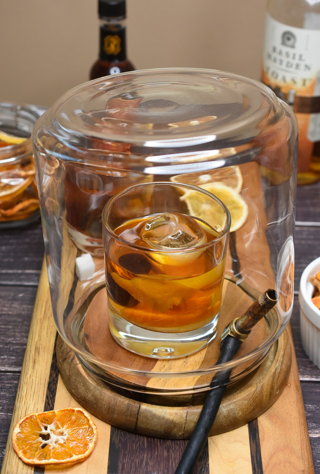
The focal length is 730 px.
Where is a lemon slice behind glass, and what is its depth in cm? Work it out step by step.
Position in the image: (213, 177)
Opposite edges: (170, 178), (242, 177)
Apparent size = sqrt((242 - 170)^2 + (178 - 177)^2) = 72 px
True size: about 6.2 cm
Depth = focal length * true size / apparent size = 730 * 6.2 / 72 = 62.9 cm
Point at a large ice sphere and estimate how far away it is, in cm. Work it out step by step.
Position in the image: (172, 232)
Opposite edges: (141, 230), (204, 233)
Apparent size = sqrt((204 - 141)^2 + (233 - 230)^2) = 63 px
True size: about 4.3 cm
Depth = focal length * true size / apparent size = 730 * 4.3 / 63 = 49.8 cm
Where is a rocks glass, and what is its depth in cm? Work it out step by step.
Position in the image: (164, 268)
Opposite edges: (162, 357), (167, 182)
Apparent size = sqrt((167 - 162)^2 + (357 - 182)^2) = 175 px
True size: about 11.6 cm
Depth = focal length * true size / apparent size = 730 * 11.6 / 175 = 48.4 cm
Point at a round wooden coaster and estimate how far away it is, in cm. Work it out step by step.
Position in the image: (178, 417)
Opposite edges: (78, 400), (280, 392)
Apparent size = sqrt((280 - 78)^2 + (400 - 392)^2) = 202 px
True size: about 13.2 cm
Depth = focal length * true size / apparent size = 730 * 13.2 / 202 = 47.7 cm
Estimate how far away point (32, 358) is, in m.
0.524
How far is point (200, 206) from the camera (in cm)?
54.3
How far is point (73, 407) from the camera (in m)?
0.483
